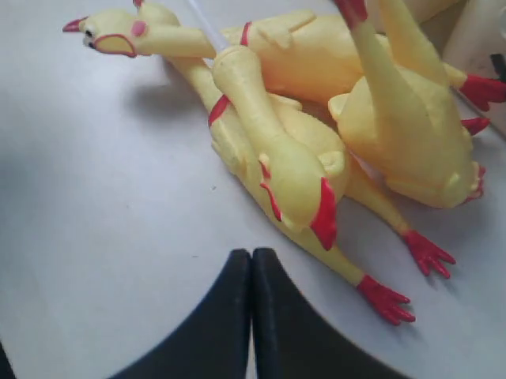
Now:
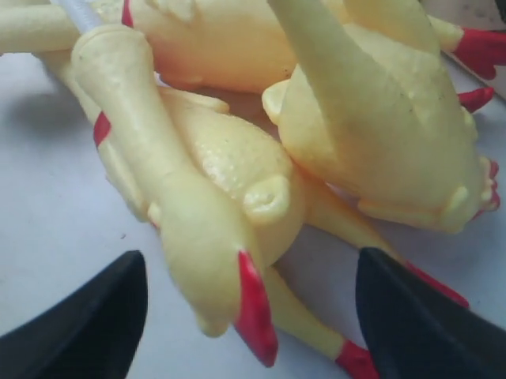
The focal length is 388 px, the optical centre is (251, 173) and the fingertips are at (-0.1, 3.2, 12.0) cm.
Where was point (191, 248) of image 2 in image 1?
[293, 174]
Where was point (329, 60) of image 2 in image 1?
[384, 78]
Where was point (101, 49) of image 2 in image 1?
[235, 59]
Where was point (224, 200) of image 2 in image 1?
[311, 152]
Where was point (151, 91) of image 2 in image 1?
[263, 88]
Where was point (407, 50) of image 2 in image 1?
[427, 82]
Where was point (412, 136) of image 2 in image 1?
[426, 132]
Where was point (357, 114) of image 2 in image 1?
[396, 113]
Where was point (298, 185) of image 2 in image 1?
[348, 160]
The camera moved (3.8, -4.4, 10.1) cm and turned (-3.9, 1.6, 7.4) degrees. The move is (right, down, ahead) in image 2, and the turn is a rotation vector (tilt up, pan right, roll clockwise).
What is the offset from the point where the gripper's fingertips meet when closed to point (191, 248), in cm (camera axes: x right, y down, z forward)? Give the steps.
Same point in image 1: (293, 174)
Lens distortion: small
With the camera's turn undone = (293, 174) rotated by (3.9, -1.6, -7.4) degrees = (280, 143)
Parallax in y = 143 - 248 = -105 px
Pixels from centre = 143 - 173 = -30 px
Depth = (focal length * move down - pixels from centre * move ahead) / parallax = (388 * (-4.4) - (-30) * 10.1) / (-105) = (-1707.2 - (-303)) / (-105) = -1404.2 / (-105) = 13.4 cm
Right of the camera = (x - centre x) * depth / focal length = (191 - 251) * 13.4 / 388 = -2.1 cm
Down from the camera = (y - centre y) * depth / focal length = (248 - 173) * 13.4 / 388 = 2.6 cm
From the fingertips = (right, down, depth) - fingertips = (-2.1, 2.6, 13.4) - (-0.1, 3.2, 12.0) = (-2.0, -0.6, 1.4) cm
Between the fingers? no
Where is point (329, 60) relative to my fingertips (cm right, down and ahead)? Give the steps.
Same point in image 1: (384, 78)
Lens distortion: small
With the camera's turn undone = (384, 78) rotated by (3.9, -1.6, -7.4) degrees = (359, 35)
Parallax in x = 359 - 329 = 30 px
Pixels from centre = 359 - 251 = 108 px
Depth = (focal length * move right - pixels from centre * move ahead) / parallax = (388 * 3.8 - 108 * 10.1) / 30 = (1474.4 - 1090.8) / 30 = 383.6 / 30 = 12.8 cm
Right of the camera = (x - centre x) * depth / focal length = (329 - 251) * 12.8 / 388 = 2.6 cm
Down from the camera = (y - centre y) * depth / focal length = (60 - 173) * 12.8 / 388 = -3.7 cm
From the fingertips = (right, down, depth) - fingertips = (2.6, -3.7, 12.8) - (-0.1, 3.2, 12.0) = (2.7, -6.9, 0.8) cm
Between the fingers? no
